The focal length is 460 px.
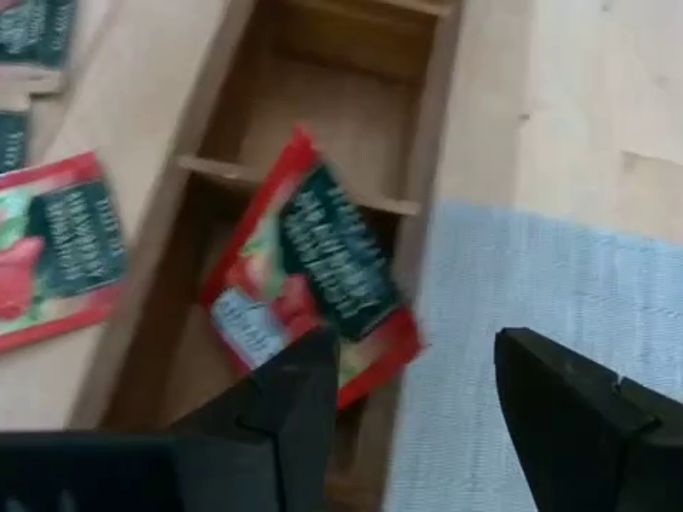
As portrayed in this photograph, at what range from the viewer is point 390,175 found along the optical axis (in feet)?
0.620

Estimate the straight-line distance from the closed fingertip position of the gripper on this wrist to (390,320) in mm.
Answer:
9

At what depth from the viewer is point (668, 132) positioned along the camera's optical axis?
0.665ft

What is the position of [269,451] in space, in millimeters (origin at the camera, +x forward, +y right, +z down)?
(56, -9, 24)

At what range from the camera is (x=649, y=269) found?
7.08 inches

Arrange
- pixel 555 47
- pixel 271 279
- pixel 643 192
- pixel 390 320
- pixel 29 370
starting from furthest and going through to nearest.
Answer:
pixel 555 47
pixel 643 192
pixel 29 370
pixel 271 279
pixel 390 320

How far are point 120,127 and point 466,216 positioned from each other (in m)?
0.147

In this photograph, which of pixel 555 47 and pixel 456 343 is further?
pixel 555 47

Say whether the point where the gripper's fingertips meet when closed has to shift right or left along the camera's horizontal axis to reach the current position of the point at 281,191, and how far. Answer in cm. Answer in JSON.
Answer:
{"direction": "left", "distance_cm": 3.5}

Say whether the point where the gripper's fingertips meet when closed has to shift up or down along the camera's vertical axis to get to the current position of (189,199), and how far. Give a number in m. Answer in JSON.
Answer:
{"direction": "up", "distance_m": 0.036}

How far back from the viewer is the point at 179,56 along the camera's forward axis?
208 millimetres

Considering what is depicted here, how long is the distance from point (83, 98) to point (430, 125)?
0.149m

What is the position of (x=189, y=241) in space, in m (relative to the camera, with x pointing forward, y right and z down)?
(0.148, -0.047, -0.005)

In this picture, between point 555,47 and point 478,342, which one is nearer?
point 478,342

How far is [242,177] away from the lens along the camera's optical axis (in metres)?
0.135

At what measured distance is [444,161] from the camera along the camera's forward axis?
195 mm

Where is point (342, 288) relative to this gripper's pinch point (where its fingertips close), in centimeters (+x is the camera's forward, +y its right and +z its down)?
(1.3, -1.8, -1.1)

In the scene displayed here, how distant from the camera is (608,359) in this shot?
16.7 cm

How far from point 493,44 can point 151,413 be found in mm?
213

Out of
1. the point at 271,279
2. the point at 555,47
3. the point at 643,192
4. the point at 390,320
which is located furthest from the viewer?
the point at 555,47

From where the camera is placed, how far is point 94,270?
0.563ft

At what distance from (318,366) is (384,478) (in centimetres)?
4.7

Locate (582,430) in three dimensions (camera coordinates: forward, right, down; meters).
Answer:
(0.066, 0.036, 0.026)

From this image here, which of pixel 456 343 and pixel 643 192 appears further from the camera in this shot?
pixel 643 192

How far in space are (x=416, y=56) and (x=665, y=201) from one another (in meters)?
0.125

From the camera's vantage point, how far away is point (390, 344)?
0.115m

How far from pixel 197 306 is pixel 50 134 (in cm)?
9.7
